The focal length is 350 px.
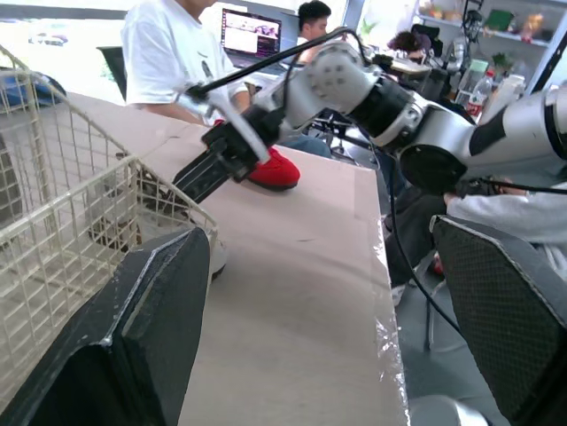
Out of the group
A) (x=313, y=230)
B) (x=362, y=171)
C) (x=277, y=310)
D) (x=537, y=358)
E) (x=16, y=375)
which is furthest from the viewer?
(x=362, y=171)

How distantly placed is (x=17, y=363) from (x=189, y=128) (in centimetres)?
52.0

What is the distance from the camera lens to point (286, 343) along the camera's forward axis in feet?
1.010

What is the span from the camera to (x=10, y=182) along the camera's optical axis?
11.50 inches

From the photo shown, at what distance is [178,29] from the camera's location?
0.968 m

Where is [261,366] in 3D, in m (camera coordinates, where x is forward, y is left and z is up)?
(0.283, 0.021, -0.127)

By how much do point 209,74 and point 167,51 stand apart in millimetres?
166

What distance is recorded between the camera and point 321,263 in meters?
0.416

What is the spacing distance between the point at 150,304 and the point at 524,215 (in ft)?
3.323

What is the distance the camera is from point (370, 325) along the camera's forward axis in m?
0.349

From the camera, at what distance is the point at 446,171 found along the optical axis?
347 mm

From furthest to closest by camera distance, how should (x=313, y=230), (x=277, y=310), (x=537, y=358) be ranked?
(x=313, y=230) > (x=277, y=310) > (x=537, y=358)

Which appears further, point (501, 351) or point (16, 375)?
point (16, 375)

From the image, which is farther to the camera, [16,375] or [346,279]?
[346,279]

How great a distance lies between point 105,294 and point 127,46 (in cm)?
104.5

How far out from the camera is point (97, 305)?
0.198 ft

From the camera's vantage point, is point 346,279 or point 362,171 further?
point 362,171

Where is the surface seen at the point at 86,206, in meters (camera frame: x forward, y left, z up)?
(0.281, 0.162, 0.003)

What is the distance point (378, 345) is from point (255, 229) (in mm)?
200

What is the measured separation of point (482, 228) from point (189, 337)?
0.071 m

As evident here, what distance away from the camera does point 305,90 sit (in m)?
0.346

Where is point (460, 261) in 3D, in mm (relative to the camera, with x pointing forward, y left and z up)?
(86, -42, -13)

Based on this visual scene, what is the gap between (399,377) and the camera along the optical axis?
30.2 centimetres
